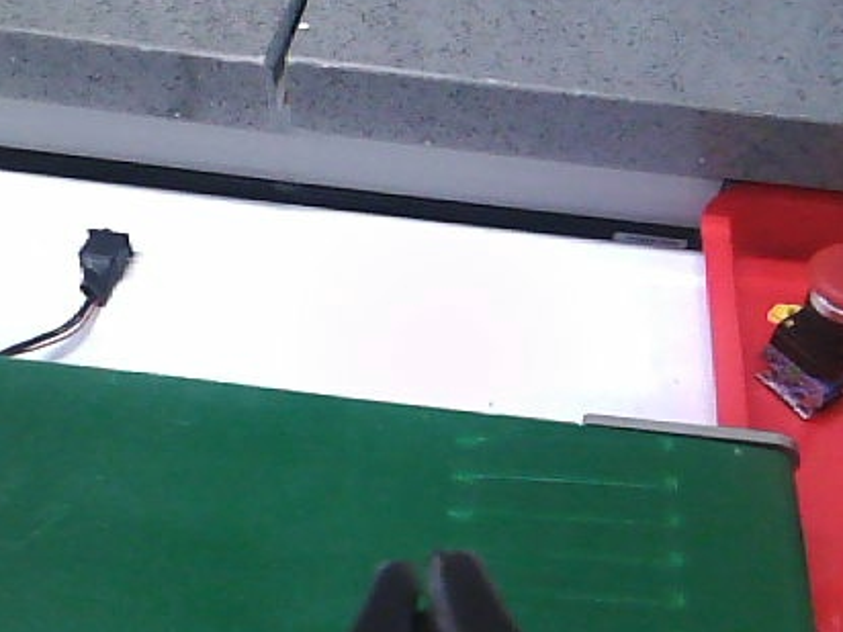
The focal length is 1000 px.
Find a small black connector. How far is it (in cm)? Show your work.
Pixel: (107, 252)
Edge pixels: (85, 293), (116, 233)
Size in the image = sqrt((116 - 85)^2 + (293 - 233)^2) = 68 px
Actual size: about 3.5 cm
Depth = focal length * actual size / size in the image = 1000 * 3.5 / 68 = 51.5 cm
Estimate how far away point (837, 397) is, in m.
0.456
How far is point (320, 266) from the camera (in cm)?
51.3
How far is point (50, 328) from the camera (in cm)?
48.0
